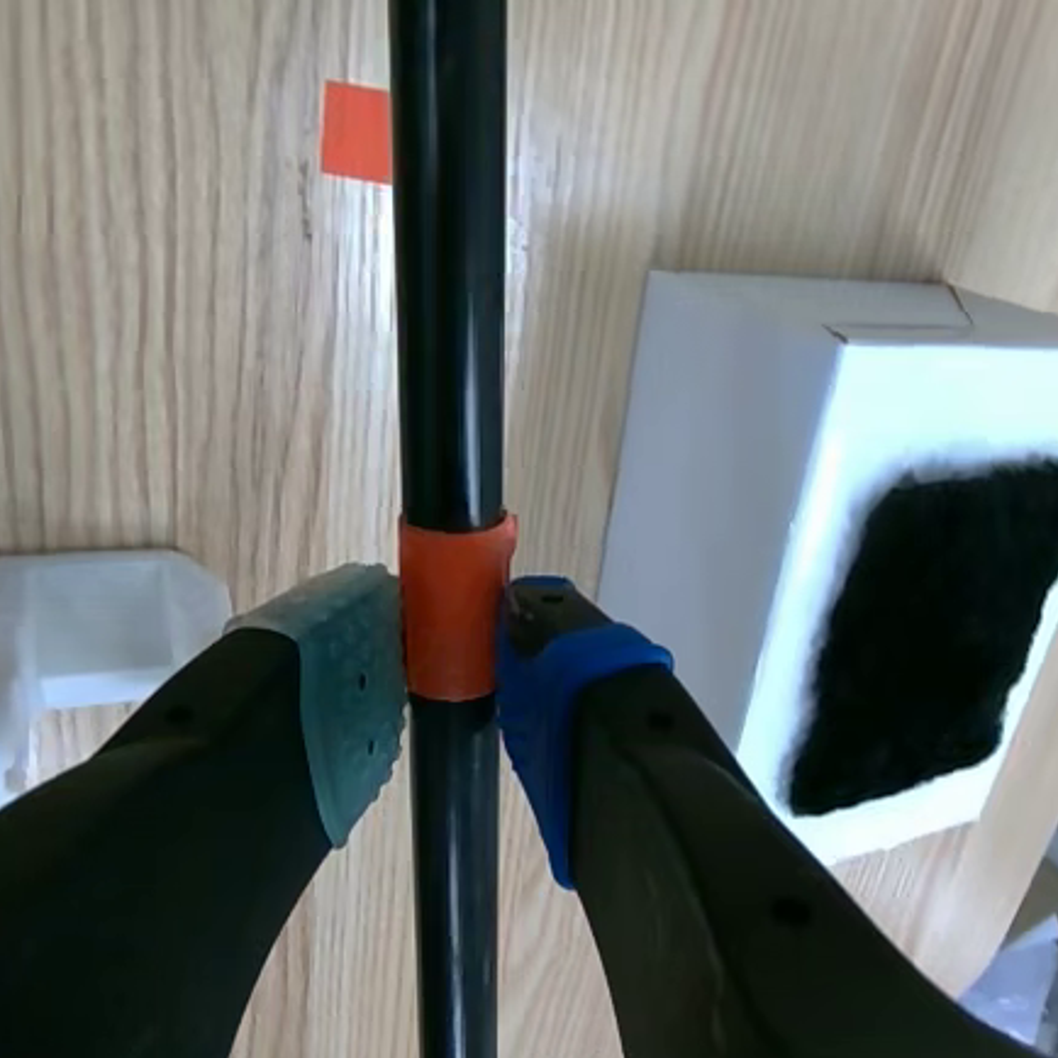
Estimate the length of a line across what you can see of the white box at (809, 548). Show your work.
Actual size ≈ 12.7 cm
Opposite edges: (615, 488), (1055, 624)
Apparent size = √((1055 − 615)² + (624 − 488)²) = 461 px
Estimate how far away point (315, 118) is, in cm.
20.2
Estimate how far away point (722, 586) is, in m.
0.230
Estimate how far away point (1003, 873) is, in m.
0.504
